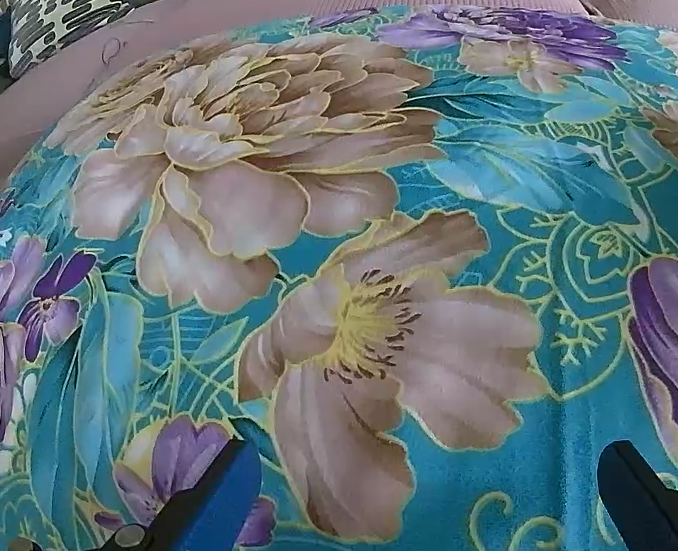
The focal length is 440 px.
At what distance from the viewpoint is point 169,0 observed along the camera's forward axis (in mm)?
895

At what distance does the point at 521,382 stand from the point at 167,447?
0.13m

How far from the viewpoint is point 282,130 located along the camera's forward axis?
257 millimetres

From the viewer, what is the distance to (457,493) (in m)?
0.12

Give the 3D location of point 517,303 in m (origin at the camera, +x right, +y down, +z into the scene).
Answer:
(0.066, 0.010, 0.153)

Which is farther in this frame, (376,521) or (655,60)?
(655,60)

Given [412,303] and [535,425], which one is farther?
[412,303]

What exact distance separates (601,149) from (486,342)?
0.439ft

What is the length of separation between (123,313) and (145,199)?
8.5 cm

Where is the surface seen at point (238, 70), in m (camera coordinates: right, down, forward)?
(-0.091, -0.173, 0.336)

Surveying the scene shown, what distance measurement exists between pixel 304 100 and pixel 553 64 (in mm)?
174

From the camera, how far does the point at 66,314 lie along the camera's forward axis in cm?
20.9

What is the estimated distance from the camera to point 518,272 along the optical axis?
16.1 centimetres

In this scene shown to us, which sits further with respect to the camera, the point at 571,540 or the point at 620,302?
the point at 620,302

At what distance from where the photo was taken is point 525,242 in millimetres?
170

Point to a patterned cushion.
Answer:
[68, 4]

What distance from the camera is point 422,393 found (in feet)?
0.46

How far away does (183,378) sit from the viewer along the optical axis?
16.7cm
